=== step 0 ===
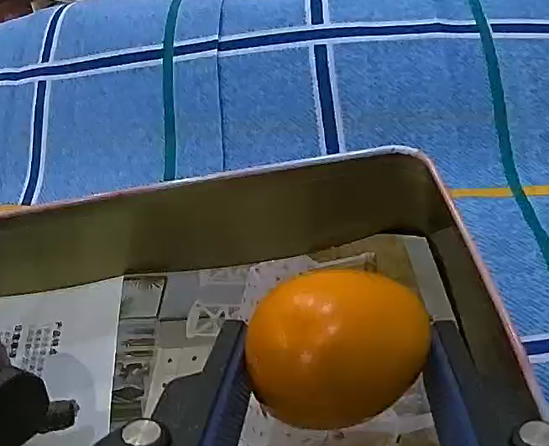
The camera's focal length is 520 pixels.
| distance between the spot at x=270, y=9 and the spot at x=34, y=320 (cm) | 17.7 |
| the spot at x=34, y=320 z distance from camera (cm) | 18.6 |
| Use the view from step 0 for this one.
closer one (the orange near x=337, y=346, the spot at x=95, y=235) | orange near x=337, y=346 |
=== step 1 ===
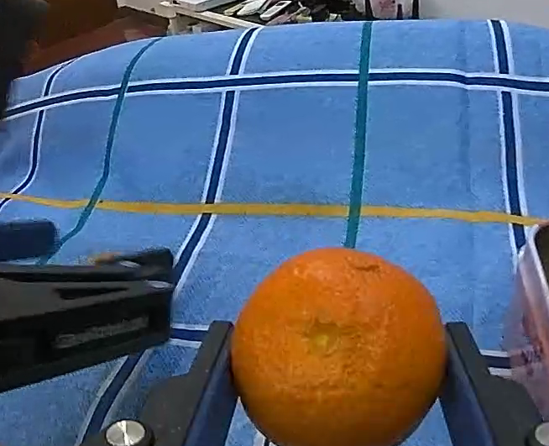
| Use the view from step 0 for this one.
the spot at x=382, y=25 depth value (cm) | 22.2 |
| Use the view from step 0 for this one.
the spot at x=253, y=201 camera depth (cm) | 17.0 |
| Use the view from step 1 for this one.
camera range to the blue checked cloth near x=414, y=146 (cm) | 25.4 |
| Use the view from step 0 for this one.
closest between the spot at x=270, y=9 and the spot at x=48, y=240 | spot at x=48, y=240 |
